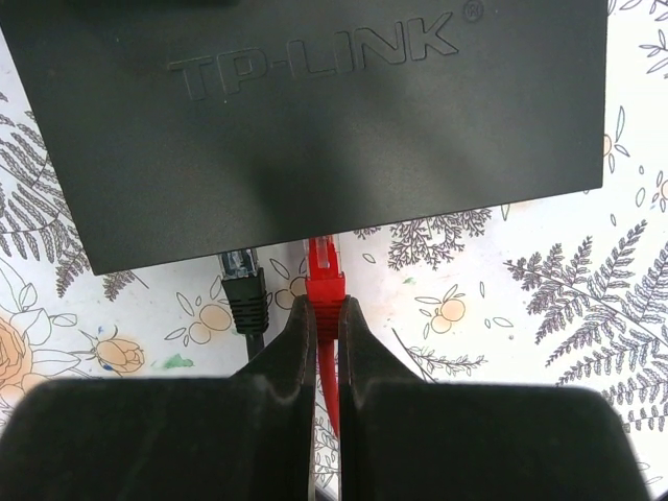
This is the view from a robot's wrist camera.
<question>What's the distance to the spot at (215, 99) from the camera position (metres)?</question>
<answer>0.111 m</answer>
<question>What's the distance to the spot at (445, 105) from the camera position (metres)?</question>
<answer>0.113 m</answer>
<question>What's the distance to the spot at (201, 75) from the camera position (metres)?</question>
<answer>0.109 m</answer>
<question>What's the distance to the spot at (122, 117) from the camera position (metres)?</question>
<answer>0.113 m</answer>
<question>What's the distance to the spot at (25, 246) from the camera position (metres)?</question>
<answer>0.151 m</answer>
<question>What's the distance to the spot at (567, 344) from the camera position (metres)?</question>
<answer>0.171 m</answer>
